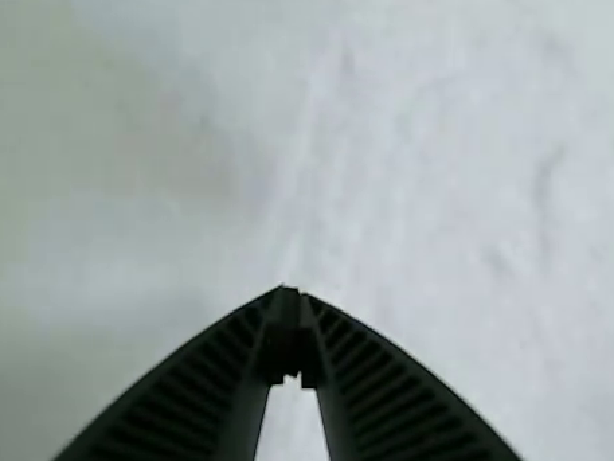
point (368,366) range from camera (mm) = 105
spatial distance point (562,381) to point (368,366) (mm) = 76
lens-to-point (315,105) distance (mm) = 149
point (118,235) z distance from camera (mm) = 161
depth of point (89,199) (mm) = 160
